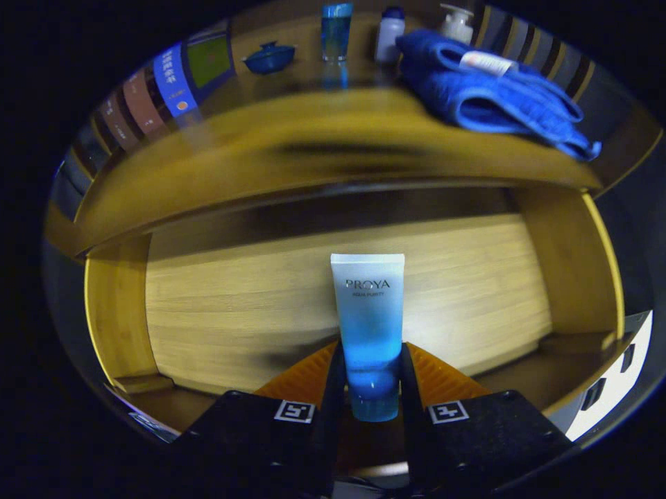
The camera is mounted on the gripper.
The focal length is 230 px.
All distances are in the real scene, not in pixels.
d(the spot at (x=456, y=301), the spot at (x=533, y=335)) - 0.114 m
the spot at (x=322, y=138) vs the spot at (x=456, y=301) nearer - the spot at (x=322, y=138)
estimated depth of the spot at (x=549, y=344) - 0.134 m
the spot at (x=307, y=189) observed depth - 0.107 m
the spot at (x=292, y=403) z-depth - 0.064 m
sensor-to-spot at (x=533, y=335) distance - 0.153 m
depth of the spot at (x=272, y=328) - 0.184 m
